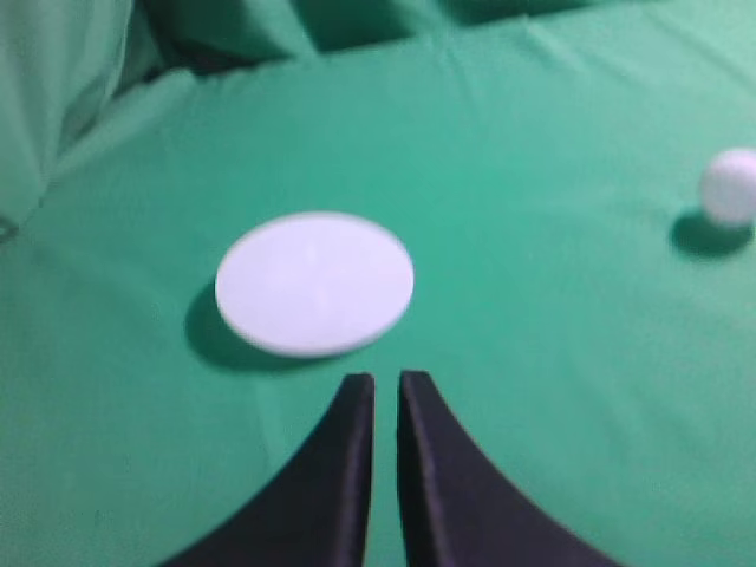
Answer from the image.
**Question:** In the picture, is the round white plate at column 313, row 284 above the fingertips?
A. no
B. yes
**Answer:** B. yes

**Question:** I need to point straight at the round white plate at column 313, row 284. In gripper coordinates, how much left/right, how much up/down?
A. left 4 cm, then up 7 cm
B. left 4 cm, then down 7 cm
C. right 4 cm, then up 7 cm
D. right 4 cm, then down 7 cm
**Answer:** B. left 4 cm, then down 7 cm

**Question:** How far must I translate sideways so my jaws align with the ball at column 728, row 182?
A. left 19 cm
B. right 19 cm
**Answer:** B. right 19 cm

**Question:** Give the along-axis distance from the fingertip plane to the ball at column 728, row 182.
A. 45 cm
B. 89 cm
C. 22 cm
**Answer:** C. 22 cm

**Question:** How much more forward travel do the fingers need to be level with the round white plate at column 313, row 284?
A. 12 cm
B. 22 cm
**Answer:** B. 22 cm

